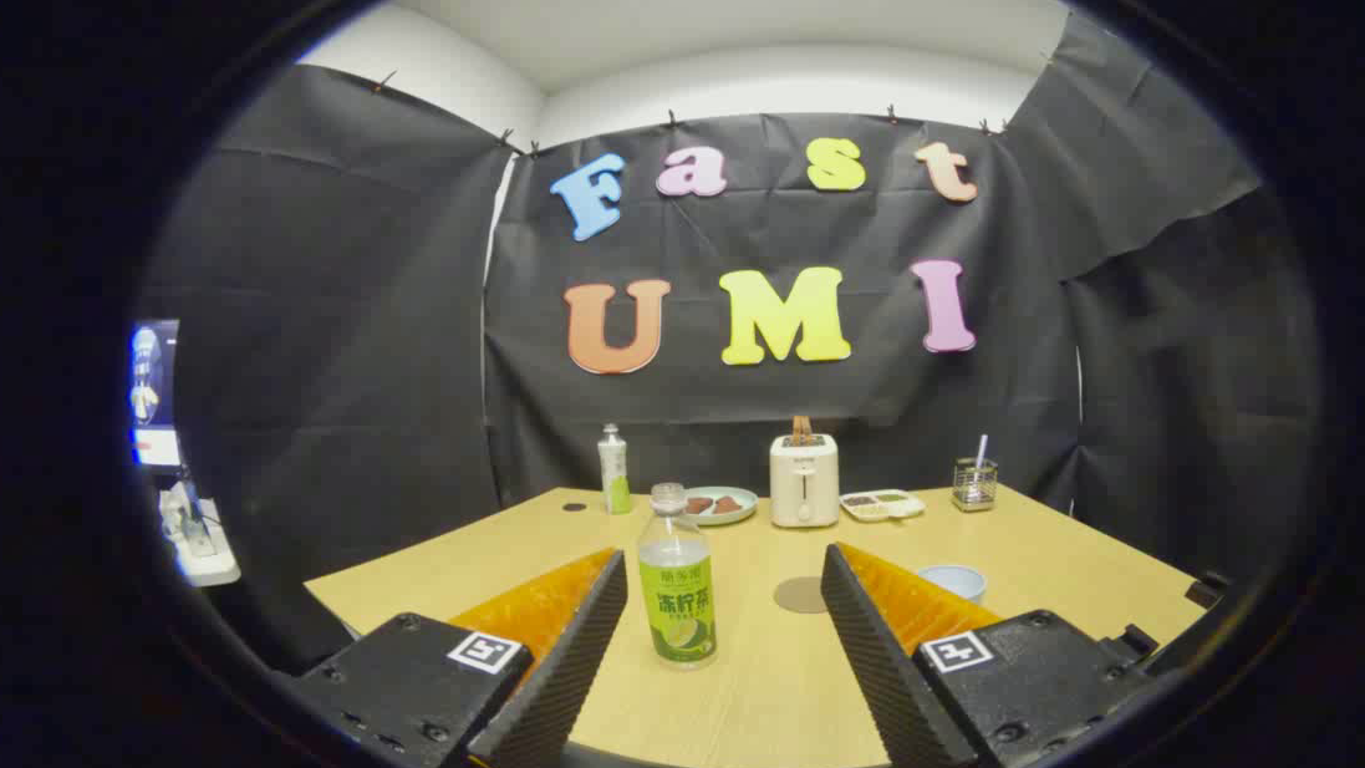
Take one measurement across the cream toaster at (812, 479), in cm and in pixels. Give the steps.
Real size: about 11.9 cm
Edges: (770, 481), (837, 479)
Size in pixels = sqrt((837 - 770)^2 + (481 - 479)^2) = 67 px
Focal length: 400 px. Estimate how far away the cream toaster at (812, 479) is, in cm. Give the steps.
Depth = focal length * real size / size in pixels = 400 * 11.9 / 67 = 71.0 cm
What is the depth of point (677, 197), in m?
1.031
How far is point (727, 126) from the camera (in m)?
1.005
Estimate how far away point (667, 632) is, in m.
0.273
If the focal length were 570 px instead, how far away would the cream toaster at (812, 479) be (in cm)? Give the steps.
Depth = focal length * real size / size in pixels = 570 * 11.9 / 67 = 101.2 cm
